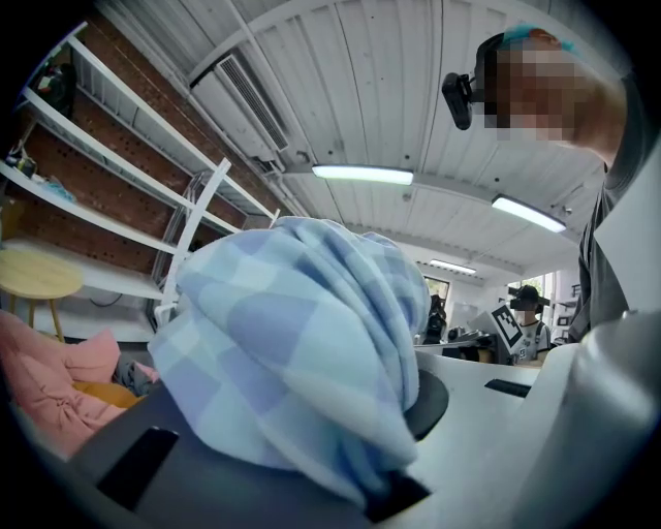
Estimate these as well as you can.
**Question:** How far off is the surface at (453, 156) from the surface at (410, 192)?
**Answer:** Around 0.89 m.

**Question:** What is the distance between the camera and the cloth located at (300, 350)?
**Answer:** It's 0.05 m away.

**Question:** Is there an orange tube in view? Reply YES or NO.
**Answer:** NO.

